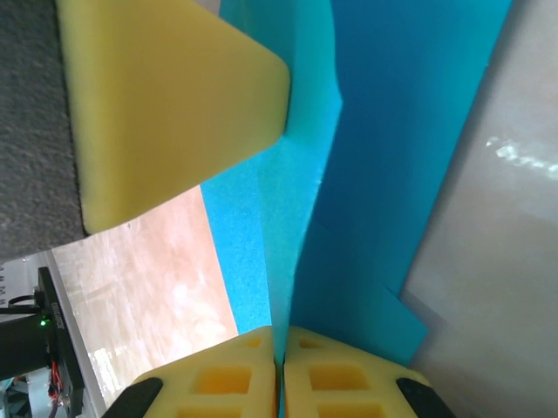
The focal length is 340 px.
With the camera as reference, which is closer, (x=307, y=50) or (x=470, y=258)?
(x=470, y=258)

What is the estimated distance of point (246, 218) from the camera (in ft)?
0.37

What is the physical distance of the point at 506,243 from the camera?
6.0 cm

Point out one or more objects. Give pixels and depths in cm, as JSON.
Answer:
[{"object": "sheet", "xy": [392, 131], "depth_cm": 7.2}]

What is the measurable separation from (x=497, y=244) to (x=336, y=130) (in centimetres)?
4.2

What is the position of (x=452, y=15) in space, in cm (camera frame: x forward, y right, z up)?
(6.1, 3.1, 3.6)

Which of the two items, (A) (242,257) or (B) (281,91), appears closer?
(B) (281,91)

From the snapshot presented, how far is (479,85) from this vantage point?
2.39 inches

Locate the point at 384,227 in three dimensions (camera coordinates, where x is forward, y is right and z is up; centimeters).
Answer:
(7.6, 2.3, -0.3)

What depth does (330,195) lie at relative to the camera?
0.09 m

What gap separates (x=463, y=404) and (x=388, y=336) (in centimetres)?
1.9

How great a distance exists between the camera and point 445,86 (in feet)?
0.21

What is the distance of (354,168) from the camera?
3.15 inches

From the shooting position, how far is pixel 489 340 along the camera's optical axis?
6.3cm

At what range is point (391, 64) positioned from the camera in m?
0.07

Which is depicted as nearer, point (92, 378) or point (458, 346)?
point (458, 346)

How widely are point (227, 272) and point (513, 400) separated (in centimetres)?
8.8

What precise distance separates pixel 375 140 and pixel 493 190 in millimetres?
25
